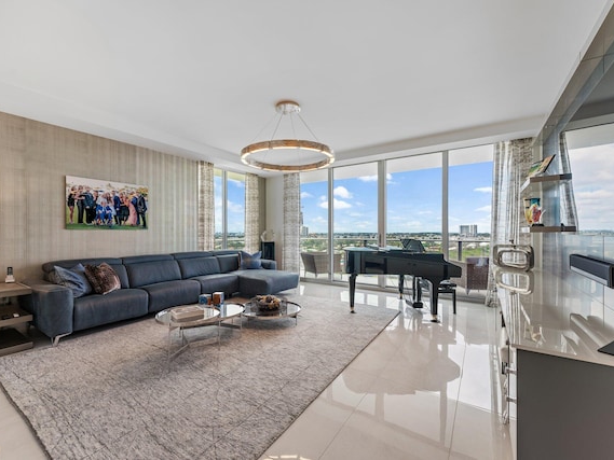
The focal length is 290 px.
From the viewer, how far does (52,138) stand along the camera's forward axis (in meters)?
3.83

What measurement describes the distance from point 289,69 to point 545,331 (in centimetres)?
285

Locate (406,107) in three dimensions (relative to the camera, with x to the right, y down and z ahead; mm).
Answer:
(1288, -1607, 3775)

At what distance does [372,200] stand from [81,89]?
16.6 ft

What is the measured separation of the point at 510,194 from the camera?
15.1ft

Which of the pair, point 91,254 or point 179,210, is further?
point 179,210

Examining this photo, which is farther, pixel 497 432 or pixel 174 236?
pixel 174 236

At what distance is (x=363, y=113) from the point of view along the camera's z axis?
3.97 m

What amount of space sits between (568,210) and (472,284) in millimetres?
3033

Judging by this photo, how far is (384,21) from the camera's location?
7.27 ft

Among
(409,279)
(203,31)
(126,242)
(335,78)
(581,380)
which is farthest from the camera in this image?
(409,279)

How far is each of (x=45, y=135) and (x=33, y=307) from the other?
2.31 m

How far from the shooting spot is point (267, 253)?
284 inches

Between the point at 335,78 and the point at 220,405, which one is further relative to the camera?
the point at 335,78

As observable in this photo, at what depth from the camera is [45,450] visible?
62.4 inches

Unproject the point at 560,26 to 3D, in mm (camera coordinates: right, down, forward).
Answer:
(2005, -1618, 2330)

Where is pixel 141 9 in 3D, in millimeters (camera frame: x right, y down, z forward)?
(-1205, -1610, 2044)

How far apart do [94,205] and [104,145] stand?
953 mm

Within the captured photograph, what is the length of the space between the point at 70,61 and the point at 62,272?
2.31 meters

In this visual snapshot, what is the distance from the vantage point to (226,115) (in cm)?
395

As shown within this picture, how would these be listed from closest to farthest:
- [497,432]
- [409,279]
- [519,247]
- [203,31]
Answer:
[497,432] → [203,31] → [519,247] → [409,279]

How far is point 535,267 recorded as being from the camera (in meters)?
3.92

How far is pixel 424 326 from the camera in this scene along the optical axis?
12.3ft
